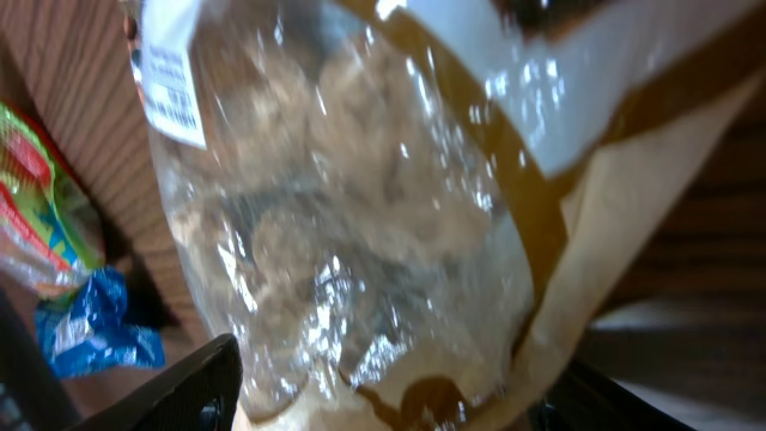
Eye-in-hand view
### how far to strafe and how far to raise or lower to aim at the bag @ 429,159
Round it.
right: 0.01m, then up: 0.05m

### How far should you strafe to line up with the blue packet @ 89,343? Round it.
left: 0.15m

### Does the pale green packet @ 52,241 appear on the left or right relative to the tool tip?
left

### How far away does the bag @ 429,159 sit from the point where this was shot? Round it.
~0.09m

